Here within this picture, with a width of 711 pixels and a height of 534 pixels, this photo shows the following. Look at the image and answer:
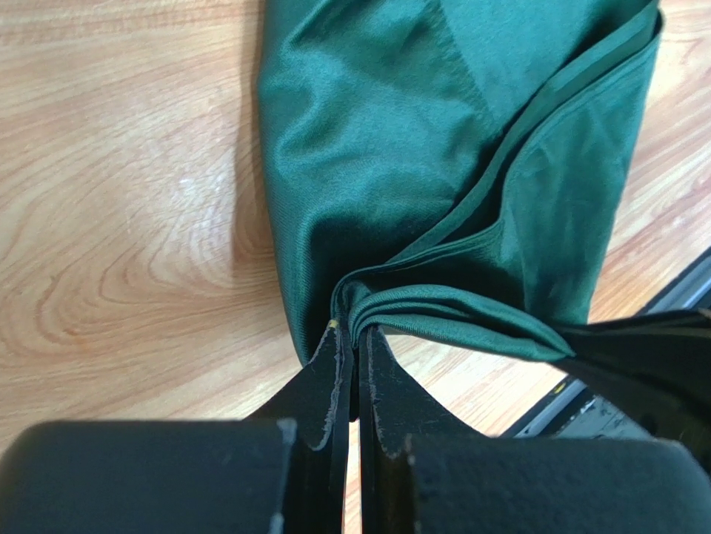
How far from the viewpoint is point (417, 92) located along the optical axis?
188 millimetres

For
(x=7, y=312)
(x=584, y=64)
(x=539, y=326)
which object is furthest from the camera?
(x=584, y=64)

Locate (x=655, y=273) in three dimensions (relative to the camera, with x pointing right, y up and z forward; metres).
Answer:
(0.240, -0.005, 0.380)

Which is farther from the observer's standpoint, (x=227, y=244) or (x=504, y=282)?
(x=504, y=282)

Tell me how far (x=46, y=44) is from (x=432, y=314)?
0.14 metres

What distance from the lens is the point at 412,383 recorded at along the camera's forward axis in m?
0.09

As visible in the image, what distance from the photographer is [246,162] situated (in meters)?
0.15

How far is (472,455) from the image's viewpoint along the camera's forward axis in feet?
0.10

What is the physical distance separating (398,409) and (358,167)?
11.2 cm

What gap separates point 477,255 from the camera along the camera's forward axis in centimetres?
21.4

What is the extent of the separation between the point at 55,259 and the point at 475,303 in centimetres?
14.2

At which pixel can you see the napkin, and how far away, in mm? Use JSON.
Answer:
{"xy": [434, 167], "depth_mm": 199}

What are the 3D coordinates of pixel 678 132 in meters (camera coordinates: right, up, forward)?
(0.239, 0.099, 0.351)

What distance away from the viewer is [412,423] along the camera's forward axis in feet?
0.24

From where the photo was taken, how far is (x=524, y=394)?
28.9 centimetres

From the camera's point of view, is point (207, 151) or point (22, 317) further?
point (207, 151)

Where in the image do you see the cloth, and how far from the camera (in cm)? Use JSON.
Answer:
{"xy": [356, 328], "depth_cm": 13.5}

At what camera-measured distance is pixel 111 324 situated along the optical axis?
0.13 m

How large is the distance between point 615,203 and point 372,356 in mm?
230
